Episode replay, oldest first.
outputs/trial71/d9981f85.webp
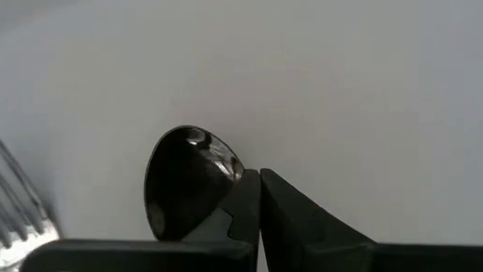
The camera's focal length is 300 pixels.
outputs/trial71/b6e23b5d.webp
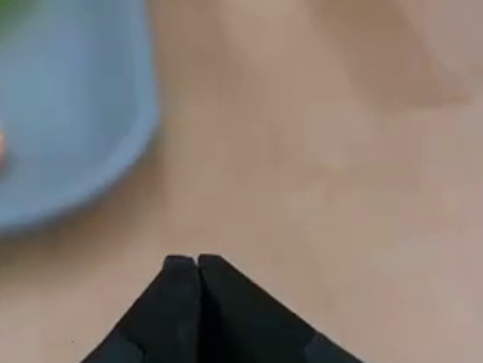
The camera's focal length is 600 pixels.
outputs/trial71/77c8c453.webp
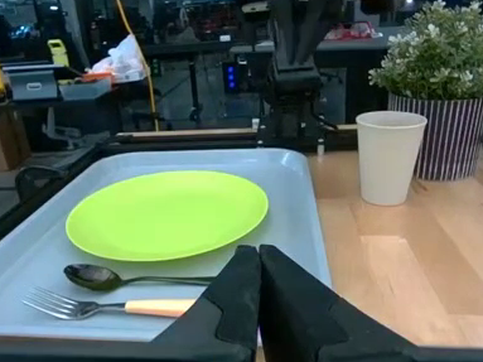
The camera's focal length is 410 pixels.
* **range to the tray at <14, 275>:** 416 millimeters
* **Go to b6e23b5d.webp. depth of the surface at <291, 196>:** 256 millimeters
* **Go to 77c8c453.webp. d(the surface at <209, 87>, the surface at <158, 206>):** 2936 millimeters
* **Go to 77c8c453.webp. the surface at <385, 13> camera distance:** 454 millimeters
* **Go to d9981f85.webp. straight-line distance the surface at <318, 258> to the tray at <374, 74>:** 101 millimeters
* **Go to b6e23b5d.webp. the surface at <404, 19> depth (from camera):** 348 millimeters
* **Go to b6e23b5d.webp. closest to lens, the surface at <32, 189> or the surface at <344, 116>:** the surface at <32, 189>
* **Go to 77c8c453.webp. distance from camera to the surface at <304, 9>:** 488 millimeters
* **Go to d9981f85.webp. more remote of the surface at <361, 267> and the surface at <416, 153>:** the surface at <416, 153>
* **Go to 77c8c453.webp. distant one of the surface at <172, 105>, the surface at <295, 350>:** the surface at <172, 105>
